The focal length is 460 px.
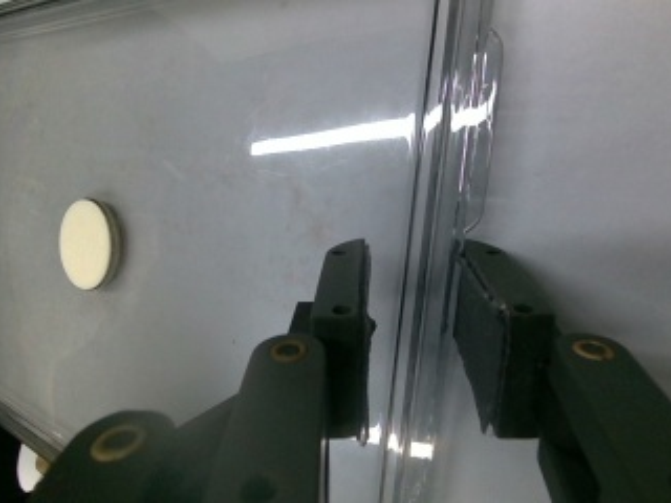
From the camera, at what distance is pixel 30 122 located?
0.223 metres

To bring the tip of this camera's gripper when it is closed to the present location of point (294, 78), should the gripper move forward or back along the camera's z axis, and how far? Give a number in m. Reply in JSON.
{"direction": "forward", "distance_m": 0.020}

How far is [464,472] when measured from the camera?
0.105 m

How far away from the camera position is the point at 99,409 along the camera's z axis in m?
0.198

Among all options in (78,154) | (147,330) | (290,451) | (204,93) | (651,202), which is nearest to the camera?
(290,451)

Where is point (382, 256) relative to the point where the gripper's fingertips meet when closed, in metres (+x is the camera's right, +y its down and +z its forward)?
(-0.006, -0.005, 0.005)

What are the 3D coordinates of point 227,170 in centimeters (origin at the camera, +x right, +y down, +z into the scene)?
(-3.4, -2.6, 14.8)

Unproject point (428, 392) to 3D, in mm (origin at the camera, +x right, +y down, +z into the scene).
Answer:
(23, 35, 110)

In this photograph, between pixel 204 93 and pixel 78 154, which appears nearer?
pixel 204 93

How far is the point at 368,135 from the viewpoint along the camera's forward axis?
4.62 inches

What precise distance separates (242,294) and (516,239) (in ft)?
0.282

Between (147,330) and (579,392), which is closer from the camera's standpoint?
(579,392)

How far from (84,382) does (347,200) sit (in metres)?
0.155

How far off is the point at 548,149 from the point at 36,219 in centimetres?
22.6

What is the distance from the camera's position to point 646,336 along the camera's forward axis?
0.272ft

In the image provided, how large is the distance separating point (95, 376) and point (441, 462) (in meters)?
0.155

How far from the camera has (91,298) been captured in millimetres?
198

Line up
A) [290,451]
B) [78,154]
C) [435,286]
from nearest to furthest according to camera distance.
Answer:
[290,451], [435,286], [78,154]

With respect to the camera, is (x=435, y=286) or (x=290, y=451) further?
(x=435, y=286)

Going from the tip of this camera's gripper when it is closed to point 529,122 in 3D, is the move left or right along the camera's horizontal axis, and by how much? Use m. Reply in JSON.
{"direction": "right", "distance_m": 0.023}

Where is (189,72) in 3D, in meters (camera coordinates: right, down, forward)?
(-0.049, -0.060, 0.157)

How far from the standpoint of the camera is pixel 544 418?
0.067 meters

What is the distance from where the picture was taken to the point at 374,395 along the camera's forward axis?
0.392 feet

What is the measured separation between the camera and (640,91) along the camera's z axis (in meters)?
0.082

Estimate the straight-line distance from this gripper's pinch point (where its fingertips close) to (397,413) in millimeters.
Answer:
36

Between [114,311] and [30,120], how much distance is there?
106mm

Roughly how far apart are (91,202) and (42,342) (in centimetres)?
8.7
